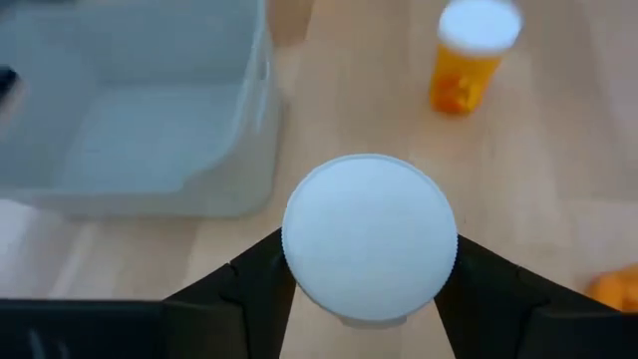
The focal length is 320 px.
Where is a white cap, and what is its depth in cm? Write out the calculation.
Pixel: (369, 232)
Endpoints: (282, 238), (456, 238)
Size in pixels = 456 - 282 = 174 px
Real size ≈ 4.4 cm
Distance = focal length · real size / size in pixels = 320 · 4.4 / 174 = 8.1 cm
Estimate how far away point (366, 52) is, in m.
0.28
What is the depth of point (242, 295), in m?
0.06
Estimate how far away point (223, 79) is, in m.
0.28
